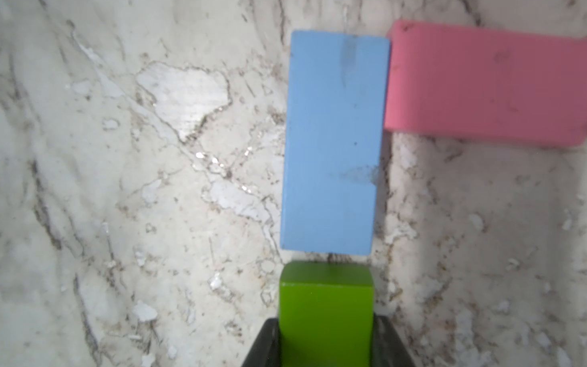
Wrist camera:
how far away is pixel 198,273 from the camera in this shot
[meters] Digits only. 0.103
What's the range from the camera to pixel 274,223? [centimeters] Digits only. 9.8
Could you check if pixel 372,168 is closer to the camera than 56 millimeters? No
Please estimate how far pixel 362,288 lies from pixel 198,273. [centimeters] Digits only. 6.0
